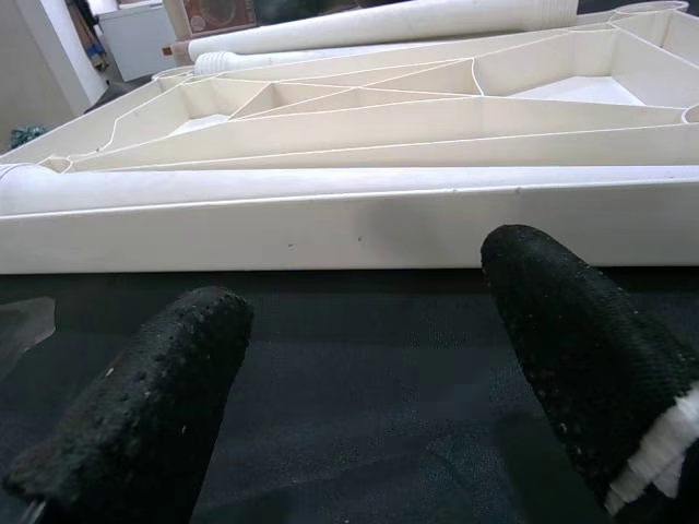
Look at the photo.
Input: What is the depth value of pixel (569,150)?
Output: 18.8 centimeters
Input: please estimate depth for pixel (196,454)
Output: 7.1 centimeters
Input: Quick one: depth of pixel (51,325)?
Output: 19.9 centimeters
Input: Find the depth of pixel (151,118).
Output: 40.1 centimeters
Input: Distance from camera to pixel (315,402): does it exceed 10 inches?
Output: nope
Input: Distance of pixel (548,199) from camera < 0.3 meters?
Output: yep
